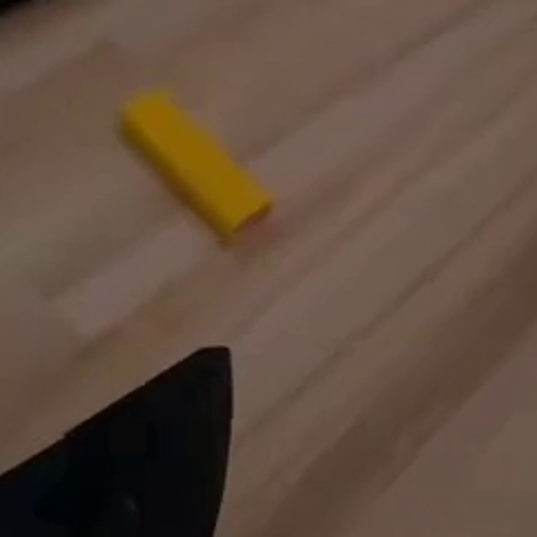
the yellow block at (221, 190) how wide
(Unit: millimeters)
I'd put it at 26 millimeters.

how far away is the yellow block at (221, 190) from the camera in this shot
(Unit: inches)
It's about 12.2 inches away.

